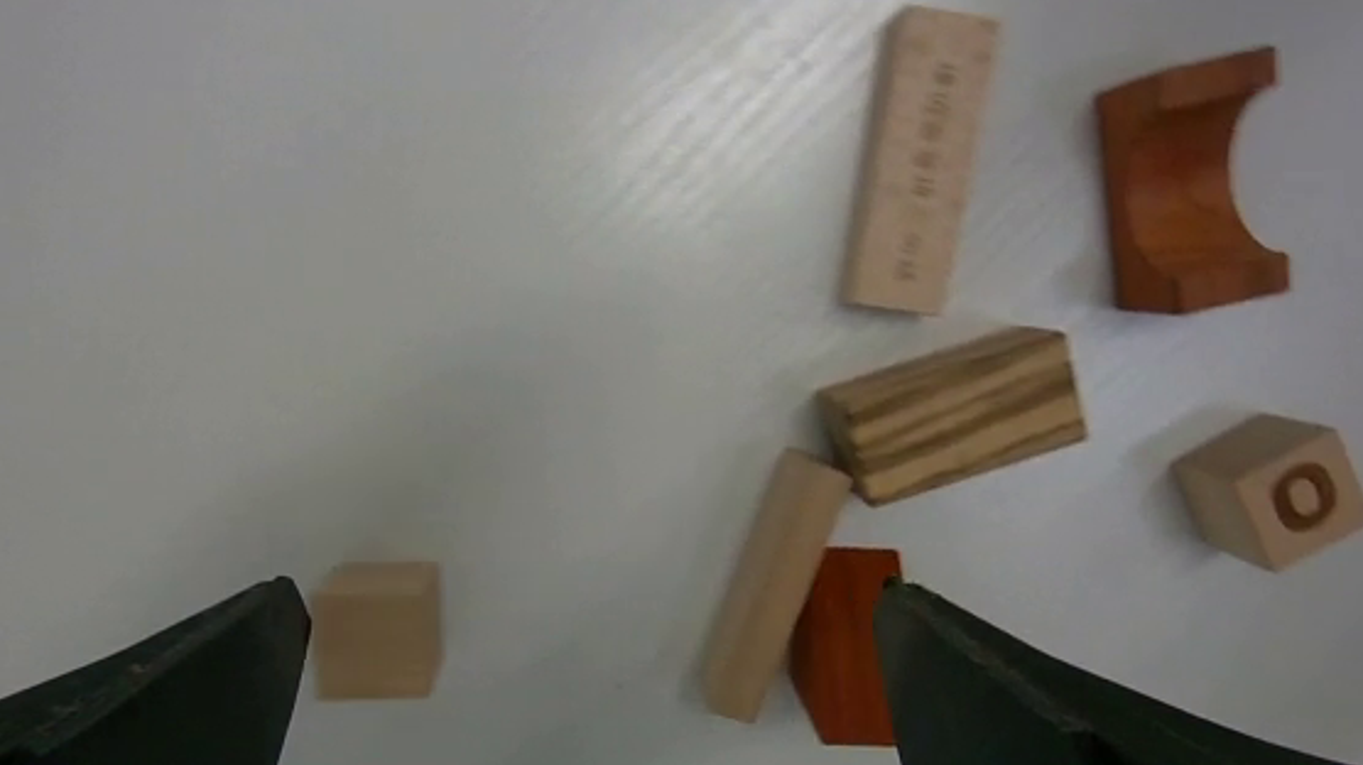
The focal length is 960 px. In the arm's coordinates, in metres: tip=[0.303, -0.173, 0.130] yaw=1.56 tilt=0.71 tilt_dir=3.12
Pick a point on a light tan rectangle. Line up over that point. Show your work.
Light tan rectangle: at (942, 55)
Going straight down, the gripper lands at: (599, 475)
Error right in the image ≈ 0.089 m
Error up in the image ≈ 0.109 m
Image right, in the arm's axes = (cos(yaw), sin(yaw)) = (cos(1.56), sin(1.56)) = (0.011, 1.000)
Image up, in the arm's axes = (-sin(yaw), cos(yaw)) = (-1.000, 0.011)
Move = error right * image right + error up * image up = 0.089 * (0.011, 1.000) + 0.109 * (-1.000, 0.011) = (-0.108, 0.090) m
New position = tip + move = (0.303, -0.173) + (-0.108, 0.090) = (0.195, -0.083) m
Distance to move = sqrt((-0.108)^2 + 0.090^2) = 0.141 m
Lined up before the move (within 0.02 m)? 0.141 >= 0.02, so no
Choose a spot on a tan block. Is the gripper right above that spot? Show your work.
Tan block: at (376, 611)
Going straight down, the gripper lands at: (599, 475)
Error right in the image ≈ -0.059 m
Error up in the image ≈ -0.031 m
Image right, in the arm's axes = (cos(yaw), sin(yaw)) = (cos(1.56), sin(1.56)) = (0.011, 1.000)
Image up, in the arm's axes = (-sin(yaw), cos(yaw)) = (-1.000, 0.011)
Move = error right * image right + error up * image up = -0.059 * (0.011, 1.000) + (-0.031) * (-1.000, 0.011) = (0.030, -0.059) m
New position = tip + move = (0.303, -0.173) + (0.030, -0.059) = (0.333, -0.232) m
Distance to move = sqrt(0.030^2 + (-0.059)^2) = 0.066 m
Lined up (within 0.02 m)? 0.066 >= 0.02, so no
